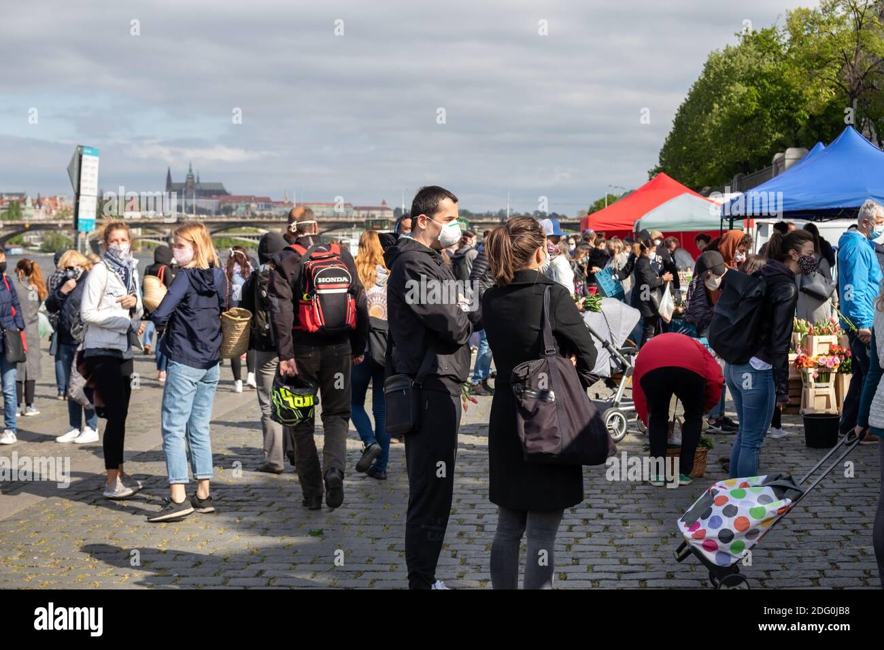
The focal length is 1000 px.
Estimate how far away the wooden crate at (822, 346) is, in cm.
965.6
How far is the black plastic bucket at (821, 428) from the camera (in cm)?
828.1
